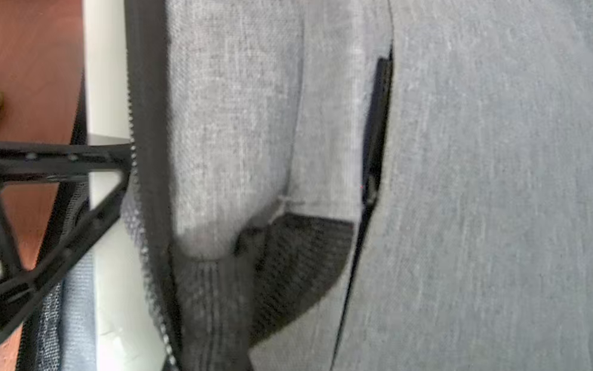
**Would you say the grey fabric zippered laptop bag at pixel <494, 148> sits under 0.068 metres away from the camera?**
Nope.

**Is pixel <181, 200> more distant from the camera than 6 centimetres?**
Yep.

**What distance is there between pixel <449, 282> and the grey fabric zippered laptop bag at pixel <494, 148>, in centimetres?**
That's roughly 5 centimetres.

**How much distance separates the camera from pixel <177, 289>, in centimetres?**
It's roughly 8 centimetres from the lens.

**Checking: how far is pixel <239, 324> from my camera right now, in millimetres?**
Its depth is about 83 millimetres.

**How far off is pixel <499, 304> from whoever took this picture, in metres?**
The depth is 0.16 metres.

